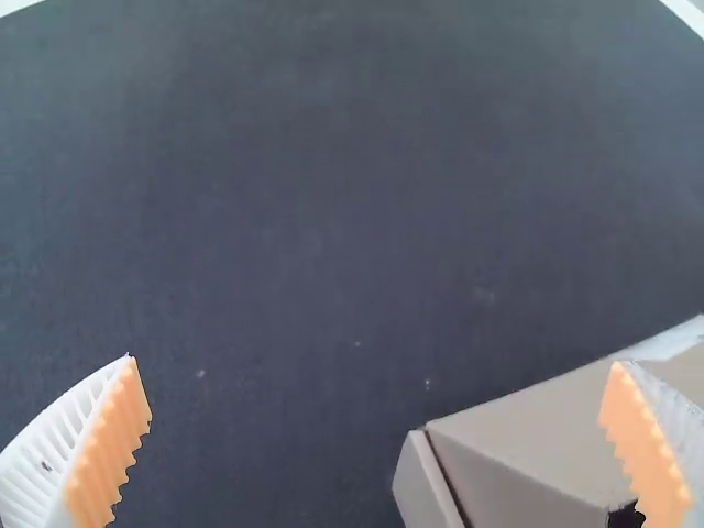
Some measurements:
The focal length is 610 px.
1. does the camera sit more than 11in from the point at column 39, row 164
Yes
2. What's the z-distance of the point at column 481, row 276 from the camera? Answer in inches. Round it. Number only.
16
3. distance camera the point at column 585, row 75
Answer in inches. Round it. Number only.
23
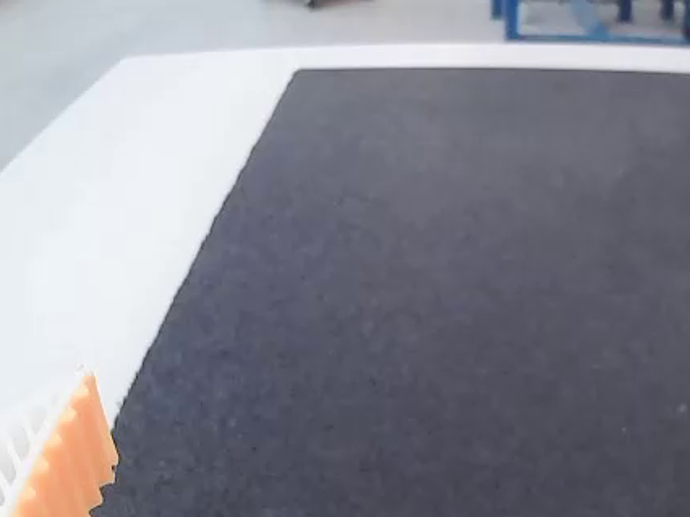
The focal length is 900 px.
4. does the camera sit more than 60in from the point at column 423, row 162
No
5. What's the z-distance of the point at column 489, row 28 from the camera? Answer in inches. Round it. Number only.
158
6. distance camera the point at column 289, row 205
Answer in inches. Round it. Number only.
26
